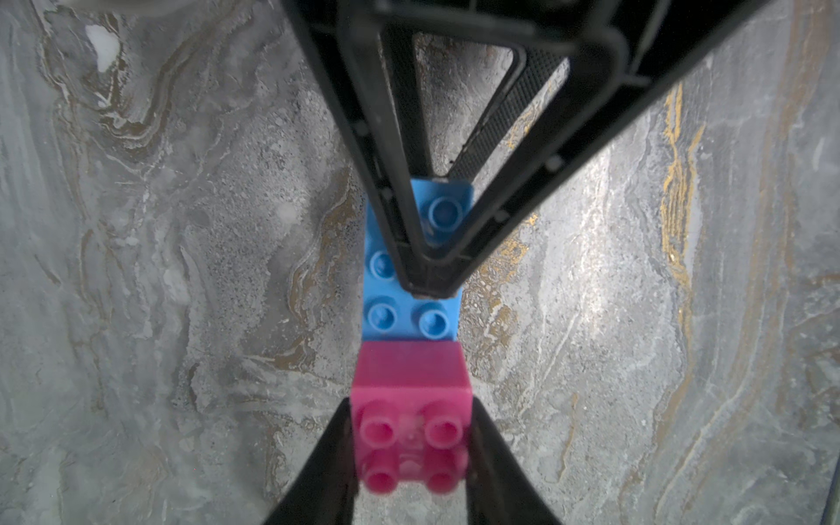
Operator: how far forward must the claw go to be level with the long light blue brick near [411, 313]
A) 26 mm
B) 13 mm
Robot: B)
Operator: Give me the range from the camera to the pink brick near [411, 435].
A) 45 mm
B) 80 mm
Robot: B)
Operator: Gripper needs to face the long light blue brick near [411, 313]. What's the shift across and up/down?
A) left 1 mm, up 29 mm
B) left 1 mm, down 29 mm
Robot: A)
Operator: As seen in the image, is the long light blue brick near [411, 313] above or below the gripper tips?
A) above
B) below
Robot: A)
